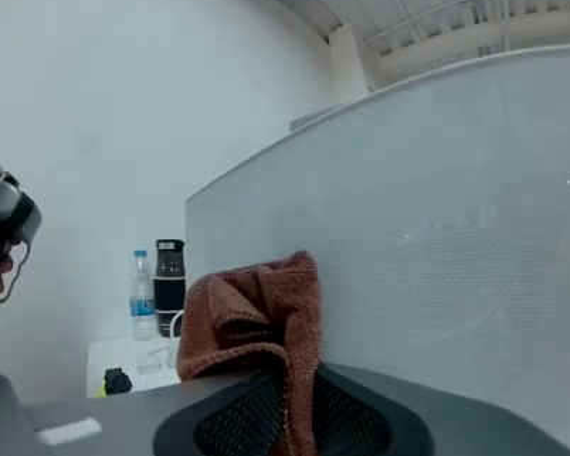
Q: More than 20 in between the camera and the point at [142, 378]? Answer yes or no.
A: No
Q: More than 10 in between the camera and the point at [219, 97]? Answer yes or no.
A: Yes
Q: More than 4.2 in between the camera and the point at [431, 292]? Answer yes or no.
A: No
Q: More than 1.3 in between the camera and the point at [453, 323]? Answer yes or no.
A: Yes
